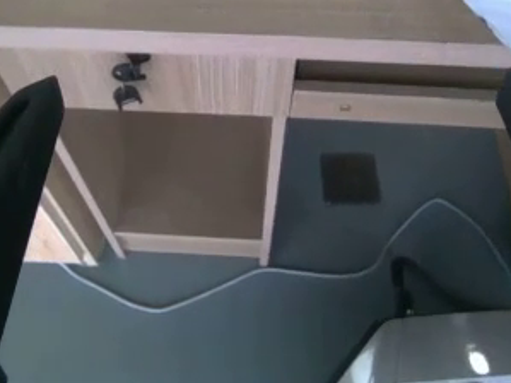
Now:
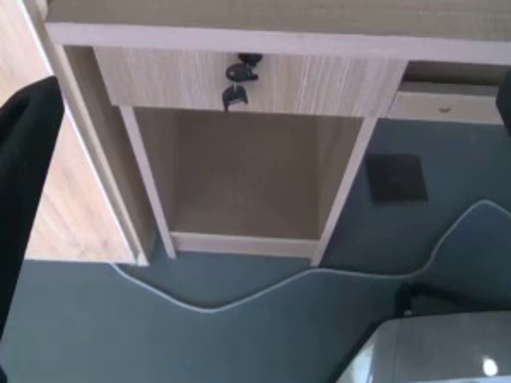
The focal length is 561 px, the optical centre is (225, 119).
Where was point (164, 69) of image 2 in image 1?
[58, 69]
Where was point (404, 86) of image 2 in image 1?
[299, 85]
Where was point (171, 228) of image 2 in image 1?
[115, 228]
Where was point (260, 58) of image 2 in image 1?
[148, 59]
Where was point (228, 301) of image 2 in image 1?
[175, 301]
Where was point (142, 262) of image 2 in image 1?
[90, 262]
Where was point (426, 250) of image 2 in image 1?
[375, 249]
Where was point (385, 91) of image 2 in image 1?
[280, 90]
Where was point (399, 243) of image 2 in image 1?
[348, 242]
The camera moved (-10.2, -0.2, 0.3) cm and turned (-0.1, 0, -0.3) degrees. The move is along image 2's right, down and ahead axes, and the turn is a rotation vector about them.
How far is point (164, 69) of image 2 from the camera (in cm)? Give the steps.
In image 1: (58, 69)
Lens distortion: small
Corrected for the turn = (58, 69) rotated by (0.1, 0, 0.3) degrees = (58, 67)
Parallax in x = 58 - 164 = -106 px
Pixels from centre = 58 - 225 = -167 px
Depth = (focal length · move right - pixels from centre · move ahead) / parallax = (561 · (-10.2) - (-167) · 0.3) / (-106) = (-5722.2 - (-50.1)) / (-106) = -5672.1 / (-106) = 53.5 cm
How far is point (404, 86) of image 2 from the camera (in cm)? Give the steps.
In image 1: (299, 85)
Lens distortion: small
Corrected for the turn = (299, 85) rotated by (0.1, 0, 0.3) degrees = (299, 84)
Parallax in x = 299 - 404 = -105 px
Pixels from centre = 299 - 225 = 74 px
Depth = (focal length · move right - pixels from centre · move ahead) / parallax = (561 · (-10.2) - 74 · 0.3) / (-105) = (-5722.2 - 22.2) / (-105) = -5744.4 / (-105) = 54.7 cm
